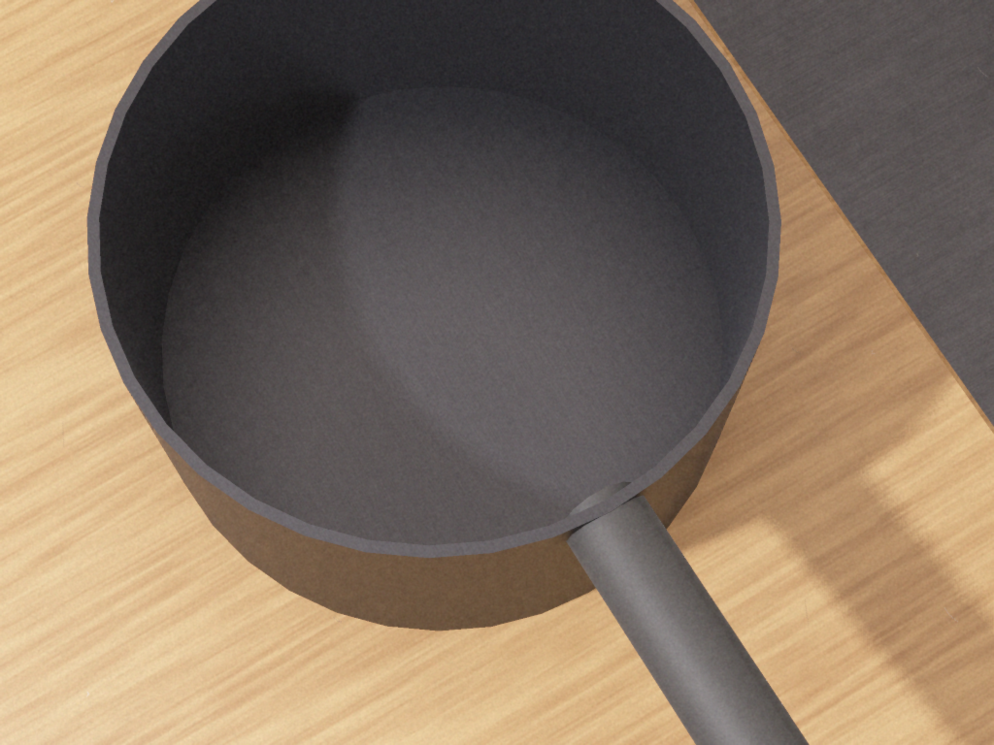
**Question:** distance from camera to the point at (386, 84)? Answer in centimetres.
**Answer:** 65.9 centimetres

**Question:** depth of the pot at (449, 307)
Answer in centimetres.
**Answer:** 64.2 centimetres

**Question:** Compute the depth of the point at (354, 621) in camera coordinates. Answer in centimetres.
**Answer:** 61.7 centimetres

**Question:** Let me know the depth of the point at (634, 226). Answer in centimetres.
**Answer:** 65.0 centimetres

